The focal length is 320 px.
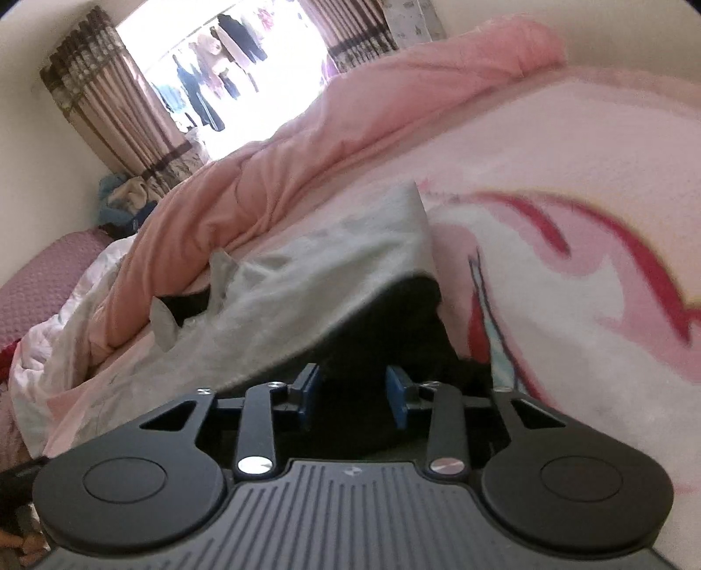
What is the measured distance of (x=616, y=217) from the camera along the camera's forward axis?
0.172 metres

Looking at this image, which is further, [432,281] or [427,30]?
[427,30]

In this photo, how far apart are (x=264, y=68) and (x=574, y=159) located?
310.8 centimetres

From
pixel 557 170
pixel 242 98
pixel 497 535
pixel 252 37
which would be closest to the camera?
pixel 497 535

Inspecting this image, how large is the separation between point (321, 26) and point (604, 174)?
7.658ft

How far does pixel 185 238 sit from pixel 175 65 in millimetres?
2775

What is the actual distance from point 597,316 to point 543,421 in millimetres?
112

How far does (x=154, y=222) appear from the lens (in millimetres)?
600

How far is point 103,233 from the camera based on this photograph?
5.737 feet

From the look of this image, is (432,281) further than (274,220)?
No

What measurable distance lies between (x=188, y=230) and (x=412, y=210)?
51.3 cm

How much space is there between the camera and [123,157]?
188.5 cm

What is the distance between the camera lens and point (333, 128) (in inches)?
23.58

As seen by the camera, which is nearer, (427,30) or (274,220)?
(274,220)

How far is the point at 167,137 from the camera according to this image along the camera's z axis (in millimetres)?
1809

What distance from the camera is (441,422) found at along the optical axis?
0.238 ft

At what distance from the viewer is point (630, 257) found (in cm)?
14.8

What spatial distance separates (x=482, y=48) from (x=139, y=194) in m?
2.311

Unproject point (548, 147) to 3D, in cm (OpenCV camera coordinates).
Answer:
(20.4, -15.1, 27.2)

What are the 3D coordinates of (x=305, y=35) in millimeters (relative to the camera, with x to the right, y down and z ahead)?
(-409, -2170, 2107)

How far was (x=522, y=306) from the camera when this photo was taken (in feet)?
0.577

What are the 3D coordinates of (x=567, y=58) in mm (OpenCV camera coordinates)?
(489, -535, 475)

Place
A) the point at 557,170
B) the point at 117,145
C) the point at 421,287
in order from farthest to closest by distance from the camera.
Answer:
1. the point at 117,145
2. the point at 557,170
3. the point at 421,287
